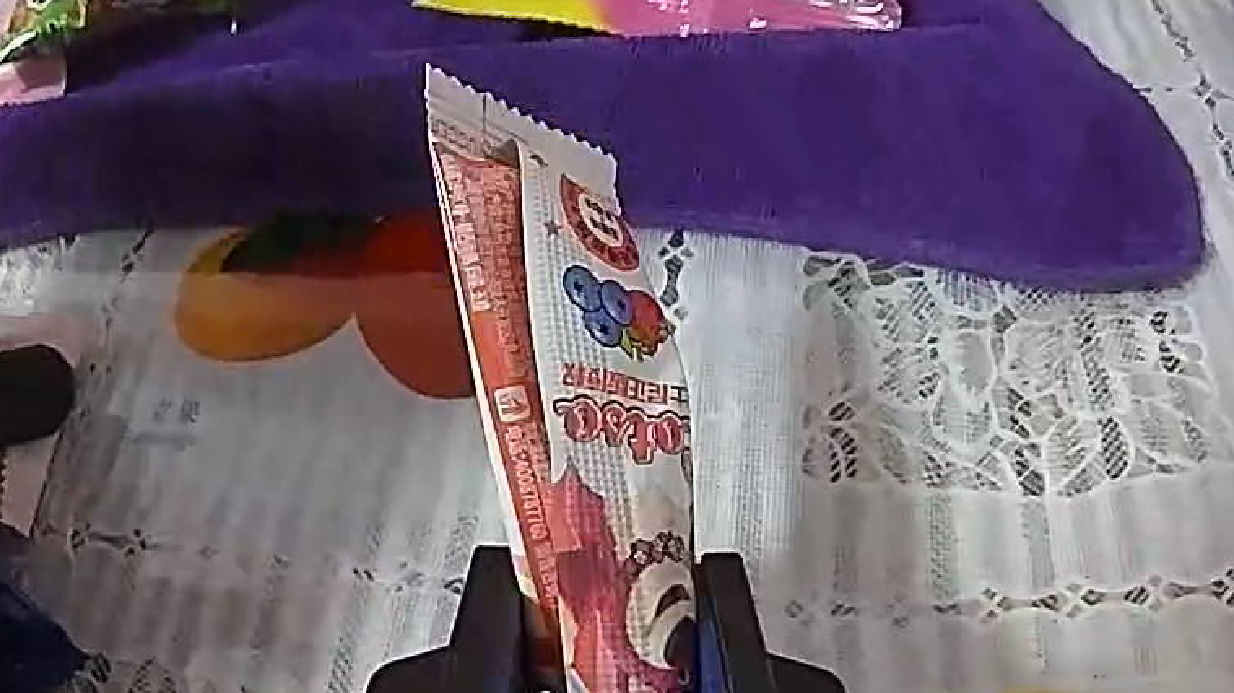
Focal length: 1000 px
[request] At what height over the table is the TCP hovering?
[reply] 2.0 centimeters
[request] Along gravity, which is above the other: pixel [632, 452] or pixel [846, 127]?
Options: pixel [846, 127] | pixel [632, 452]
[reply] pixel [632, 452]
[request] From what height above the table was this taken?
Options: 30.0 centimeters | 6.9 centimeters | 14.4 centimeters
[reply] 14.4 centimeters
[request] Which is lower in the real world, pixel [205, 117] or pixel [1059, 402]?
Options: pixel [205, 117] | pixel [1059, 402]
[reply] pixel [1059, 402]
